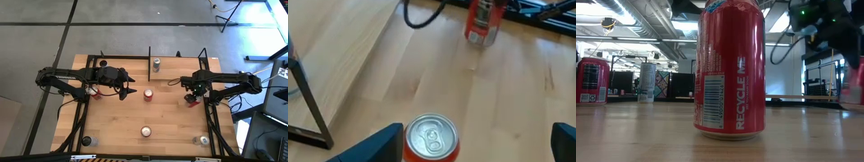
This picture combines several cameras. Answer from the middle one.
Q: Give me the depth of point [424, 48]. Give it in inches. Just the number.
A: 20.9
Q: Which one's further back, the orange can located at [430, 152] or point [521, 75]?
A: point [521, 75]
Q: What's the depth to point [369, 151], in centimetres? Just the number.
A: 7.9
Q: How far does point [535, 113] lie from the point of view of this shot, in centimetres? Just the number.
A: 46.3
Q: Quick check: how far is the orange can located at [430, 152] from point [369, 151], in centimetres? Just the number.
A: 19.5
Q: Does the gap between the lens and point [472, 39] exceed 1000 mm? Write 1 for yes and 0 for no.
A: 0
